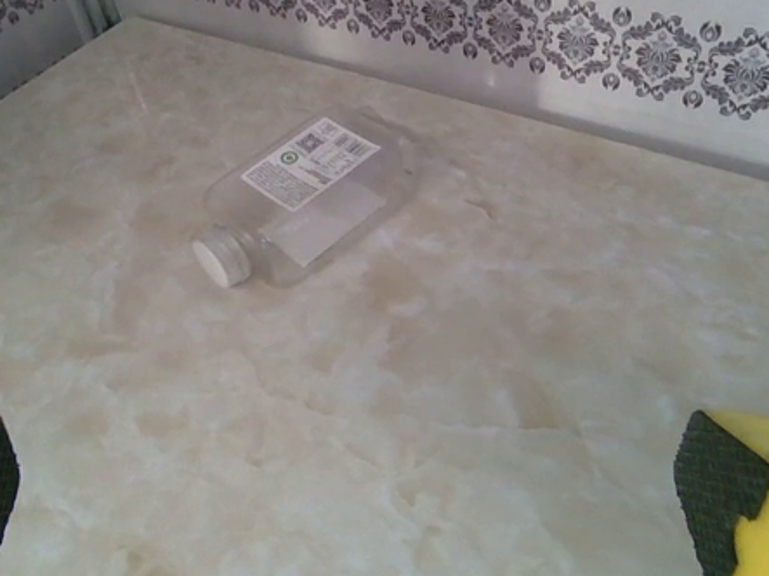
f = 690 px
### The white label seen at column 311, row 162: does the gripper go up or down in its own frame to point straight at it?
down

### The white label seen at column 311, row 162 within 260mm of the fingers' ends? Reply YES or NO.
NO

